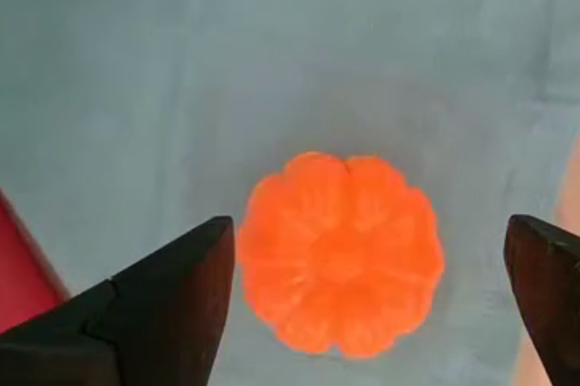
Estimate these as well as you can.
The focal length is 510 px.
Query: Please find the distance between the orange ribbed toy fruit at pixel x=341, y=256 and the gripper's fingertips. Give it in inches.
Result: approx 0.4in
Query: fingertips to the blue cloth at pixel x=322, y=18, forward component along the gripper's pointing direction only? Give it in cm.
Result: Roughly 5.4cm.
